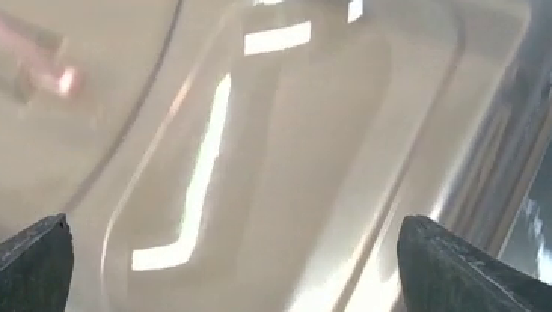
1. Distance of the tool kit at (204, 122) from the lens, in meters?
roughly 0.217 m
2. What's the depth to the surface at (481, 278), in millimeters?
roughly 104 mm
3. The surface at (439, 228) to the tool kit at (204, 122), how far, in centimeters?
roughly 10.5 cm
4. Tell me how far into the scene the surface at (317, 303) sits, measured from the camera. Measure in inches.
roughly 8.1 in
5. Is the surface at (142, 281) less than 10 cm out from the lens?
nope
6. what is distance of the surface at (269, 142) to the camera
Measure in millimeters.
roughly 216 mm
